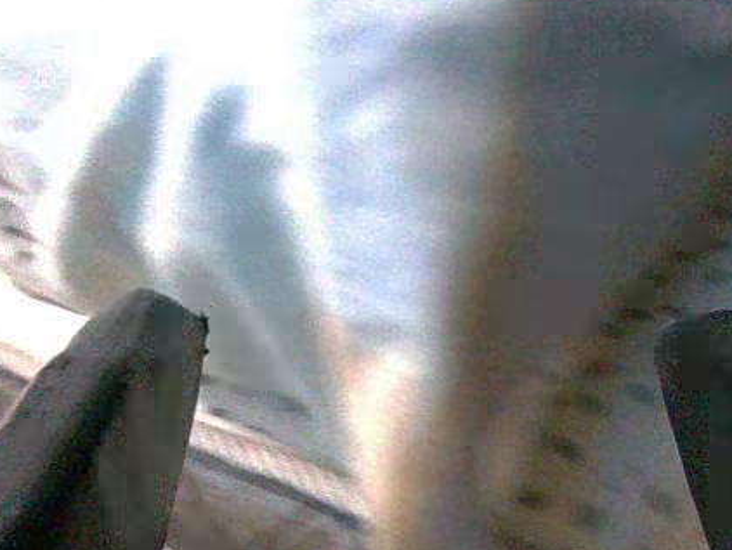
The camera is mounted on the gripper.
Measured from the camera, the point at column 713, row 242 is 9 in away.
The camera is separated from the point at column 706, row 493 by 4 in.
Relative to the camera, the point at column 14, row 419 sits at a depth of 3 in.
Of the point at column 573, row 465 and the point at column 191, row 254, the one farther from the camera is the point at column 573, row 465.
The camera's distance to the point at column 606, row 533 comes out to 7 in.
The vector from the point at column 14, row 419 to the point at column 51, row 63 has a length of 5 in.
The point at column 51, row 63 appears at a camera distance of 7 in.
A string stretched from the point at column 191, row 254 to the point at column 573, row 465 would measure 5 in.
